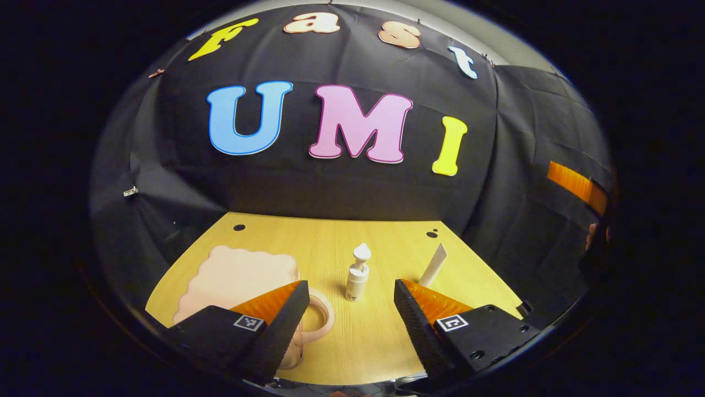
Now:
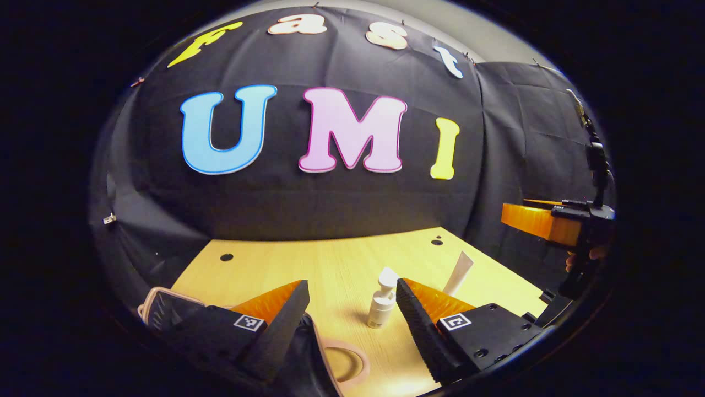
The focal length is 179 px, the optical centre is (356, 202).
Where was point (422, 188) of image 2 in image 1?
[423, 181]
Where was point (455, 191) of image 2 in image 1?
[458, 187]
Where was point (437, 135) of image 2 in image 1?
[442, 132]
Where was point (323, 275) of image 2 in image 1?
[319, 249]
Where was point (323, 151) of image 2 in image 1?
[330, 141]
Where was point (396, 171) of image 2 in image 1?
[398, 163]
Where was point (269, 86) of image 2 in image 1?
[285, 83]
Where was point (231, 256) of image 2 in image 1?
[243, 226]
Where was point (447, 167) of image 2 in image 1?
[450, 164]
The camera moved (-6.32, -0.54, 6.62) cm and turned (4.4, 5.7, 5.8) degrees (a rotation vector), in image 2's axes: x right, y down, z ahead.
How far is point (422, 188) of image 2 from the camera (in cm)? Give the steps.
In image 1: (423, 181)
Lens distortion: small
Without the rotation = (423, 181) rotated by (-4.4, -5.7, -5.8) degrees = (401, 190)
Disparity in x = 401 - 422 = -21 px
Pixels from centre = 401 - 356 = 45 px
Depth = (focal length × move right - pixels from centre × move ahead) / disparity = (179 × (-6.32) - 45 × 6.62) / (-21) = (-1131.28 - 297.9) / (-21) = -1429.18 / (-21) = 68.1 cm
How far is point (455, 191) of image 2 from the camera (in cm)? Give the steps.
In image 1: (458, 187)
Lens distortion: too large to triangulate
Depth ≈ 75.9 cm
